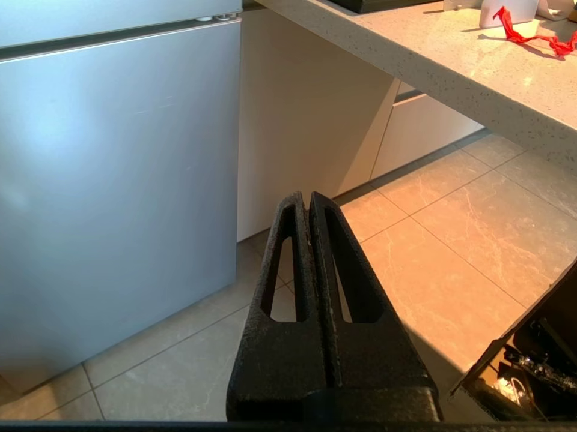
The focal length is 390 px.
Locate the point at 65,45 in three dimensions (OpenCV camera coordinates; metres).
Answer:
(-0.310, -0.237, 0.521)

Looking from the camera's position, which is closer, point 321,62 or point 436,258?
point 321,62

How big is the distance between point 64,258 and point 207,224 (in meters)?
0.315

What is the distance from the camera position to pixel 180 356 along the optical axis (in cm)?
102.6

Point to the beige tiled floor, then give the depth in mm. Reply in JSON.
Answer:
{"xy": [429, 257], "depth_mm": 1354}

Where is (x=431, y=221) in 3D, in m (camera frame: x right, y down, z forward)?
(0.536, 0.019, 1.471)

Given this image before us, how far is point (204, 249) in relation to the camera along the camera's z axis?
97.7 cm

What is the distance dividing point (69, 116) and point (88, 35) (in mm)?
124

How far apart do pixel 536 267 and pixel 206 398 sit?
1175 millimetres

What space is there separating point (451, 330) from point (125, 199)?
98.7 cm

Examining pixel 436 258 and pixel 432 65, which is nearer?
pixel 432 65

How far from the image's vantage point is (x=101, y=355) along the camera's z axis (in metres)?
0.999

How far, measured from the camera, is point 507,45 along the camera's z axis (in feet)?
1.721

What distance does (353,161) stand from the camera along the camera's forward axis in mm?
1301

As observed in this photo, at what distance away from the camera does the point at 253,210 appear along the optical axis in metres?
1.136

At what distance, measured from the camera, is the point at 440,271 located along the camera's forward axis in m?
1.318

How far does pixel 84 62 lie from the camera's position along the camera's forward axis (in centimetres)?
54.3

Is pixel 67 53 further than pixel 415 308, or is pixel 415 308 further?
pixel 415 308
